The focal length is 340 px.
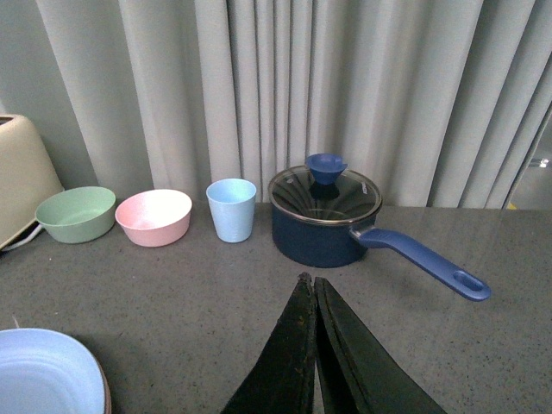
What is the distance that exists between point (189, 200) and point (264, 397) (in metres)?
0.529

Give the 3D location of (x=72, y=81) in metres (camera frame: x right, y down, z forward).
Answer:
(-0.310, -0.197, 0.516)

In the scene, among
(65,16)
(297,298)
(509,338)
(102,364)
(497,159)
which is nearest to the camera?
(297,298)

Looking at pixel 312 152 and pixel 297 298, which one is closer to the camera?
pixel 297 298

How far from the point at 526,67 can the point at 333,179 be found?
0.324 meters

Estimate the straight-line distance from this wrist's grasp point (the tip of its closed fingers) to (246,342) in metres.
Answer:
0.313

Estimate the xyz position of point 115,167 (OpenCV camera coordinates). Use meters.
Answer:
(-0.293, -0.079, 0.621)

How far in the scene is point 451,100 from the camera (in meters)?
0.522

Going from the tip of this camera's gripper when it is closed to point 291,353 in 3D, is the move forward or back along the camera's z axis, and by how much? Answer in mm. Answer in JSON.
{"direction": "back", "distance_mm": 33}

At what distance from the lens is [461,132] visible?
1.845 feet

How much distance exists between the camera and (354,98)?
0.557 m

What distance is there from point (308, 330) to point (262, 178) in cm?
55.3

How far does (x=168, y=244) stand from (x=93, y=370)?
0.780 feet

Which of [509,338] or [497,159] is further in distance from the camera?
[497,159]

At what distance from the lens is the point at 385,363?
0.066m

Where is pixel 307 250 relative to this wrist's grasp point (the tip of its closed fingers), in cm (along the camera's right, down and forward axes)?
(3.6, 3.2, 38.0)

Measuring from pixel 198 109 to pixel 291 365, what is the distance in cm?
56.6

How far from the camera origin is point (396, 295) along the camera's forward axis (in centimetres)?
45.1

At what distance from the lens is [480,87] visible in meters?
0.514

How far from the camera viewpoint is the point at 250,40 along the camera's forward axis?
482mm

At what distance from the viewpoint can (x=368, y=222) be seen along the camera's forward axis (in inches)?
18.44

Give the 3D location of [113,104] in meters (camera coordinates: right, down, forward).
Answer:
(-0.272, -0.178, 0.570)

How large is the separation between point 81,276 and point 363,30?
53.3cm

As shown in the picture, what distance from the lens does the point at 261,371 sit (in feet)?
0.208

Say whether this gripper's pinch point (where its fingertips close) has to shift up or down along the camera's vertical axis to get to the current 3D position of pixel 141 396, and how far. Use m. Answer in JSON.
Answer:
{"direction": "down", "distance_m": 0.159}

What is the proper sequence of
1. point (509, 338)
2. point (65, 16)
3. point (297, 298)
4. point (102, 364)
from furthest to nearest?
point (65, 16) → point (509, 338) → point (102, 364) → point (297, 298)
